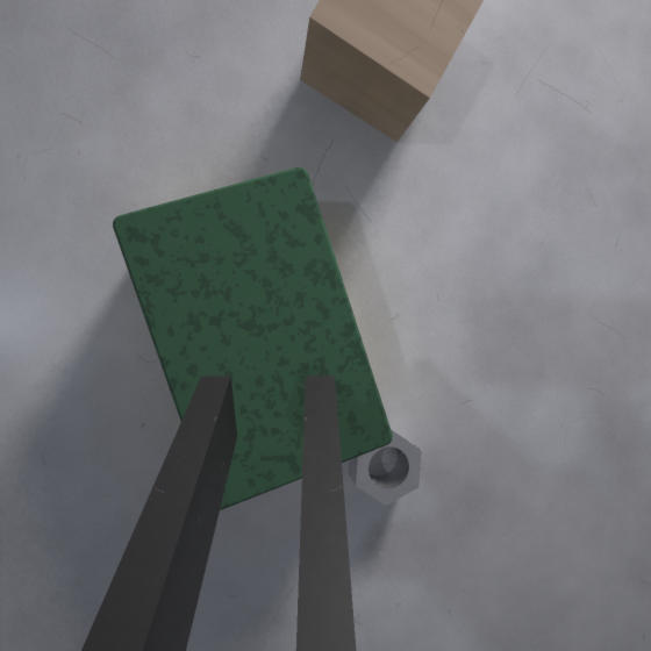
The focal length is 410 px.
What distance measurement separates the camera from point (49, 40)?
5.97 inches

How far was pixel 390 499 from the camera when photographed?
0.158 meters

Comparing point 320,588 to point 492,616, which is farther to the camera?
point 492,616

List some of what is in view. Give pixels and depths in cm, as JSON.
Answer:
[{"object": "nut", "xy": [394, 478], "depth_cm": 16.5}, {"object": "sponge", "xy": [254, 319], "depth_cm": 12.8}, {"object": "block", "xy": [383, 55], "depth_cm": 13.6}]

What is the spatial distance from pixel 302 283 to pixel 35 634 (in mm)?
165

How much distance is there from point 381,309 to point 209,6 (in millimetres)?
139

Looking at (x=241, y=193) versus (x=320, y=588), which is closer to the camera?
(x=320, y=588)

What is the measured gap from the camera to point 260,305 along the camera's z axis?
0.128m

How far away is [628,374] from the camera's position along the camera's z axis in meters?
0.190

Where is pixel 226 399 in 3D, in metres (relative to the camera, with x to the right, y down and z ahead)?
(-0.021, 0.016, 0.085)

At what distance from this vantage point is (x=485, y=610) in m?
0.179

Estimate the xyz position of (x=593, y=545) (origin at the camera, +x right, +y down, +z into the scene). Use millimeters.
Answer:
(124, 102, 188)

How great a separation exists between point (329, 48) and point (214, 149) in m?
0.056

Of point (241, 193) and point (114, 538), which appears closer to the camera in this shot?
point (241, 193)

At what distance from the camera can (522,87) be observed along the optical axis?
0.182m

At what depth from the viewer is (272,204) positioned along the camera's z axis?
12.9 centimetres

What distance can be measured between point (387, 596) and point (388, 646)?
0.070 ft

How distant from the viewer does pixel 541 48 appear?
18.3 centimetres
